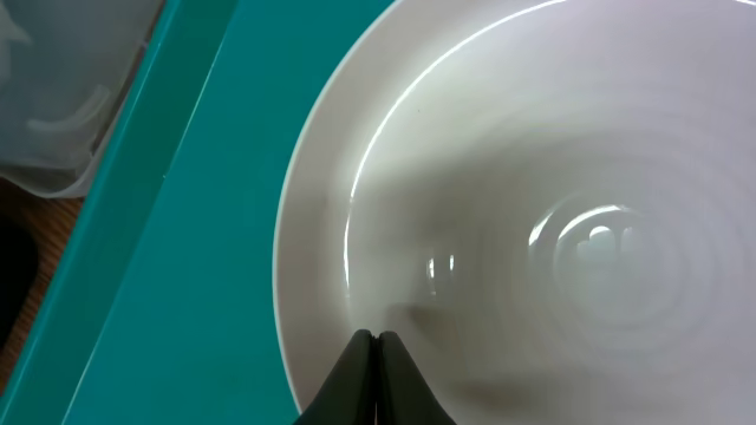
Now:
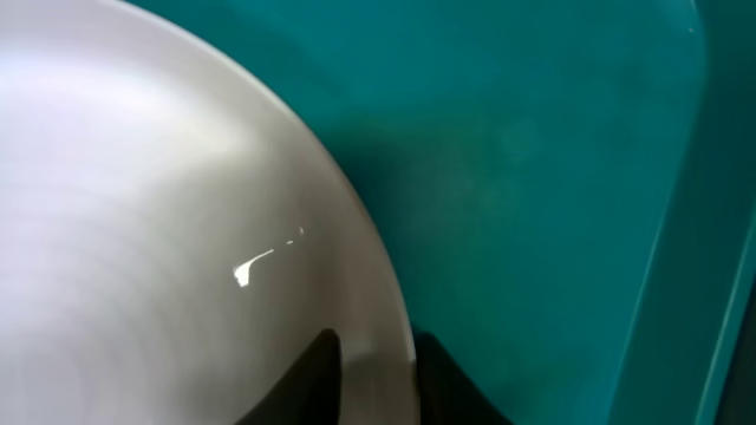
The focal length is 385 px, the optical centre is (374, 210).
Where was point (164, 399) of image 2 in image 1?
[574, 362]
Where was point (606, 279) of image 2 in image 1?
out of view
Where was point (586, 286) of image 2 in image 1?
out of view
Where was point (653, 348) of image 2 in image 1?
out of view
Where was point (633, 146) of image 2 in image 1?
out of view
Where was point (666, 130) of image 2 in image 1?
out of view
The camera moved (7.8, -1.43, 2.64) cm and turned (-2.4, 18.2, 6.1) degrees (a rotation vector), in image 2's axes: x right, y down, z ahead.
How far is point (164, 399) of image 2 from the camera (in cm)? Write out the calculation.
Match in image 1: (574, 362)
Lens distortion: small
Corrected for the turn = (574, 362) rotated by (2.4, -18.2, -6.1) degrees = (447, 315)
Disparity in x = 447 − 164 = 283 px
Pixels from centre = 447 − 374 = 73 px
Depth = (focal length × move right − pixels from centre × move ahead) ÷ disparity = (385 × 7.8 − 73 × 2.64) ÷ 283 = (3003 − 192.72) ÷ 283 = 2810.28 ÷ 283 = 9.9 cm
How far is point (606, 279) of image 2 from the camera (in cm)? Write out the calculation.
Match in image 1: out of view, so can't triangulate
Estimated depth ≈ 11.0 cm
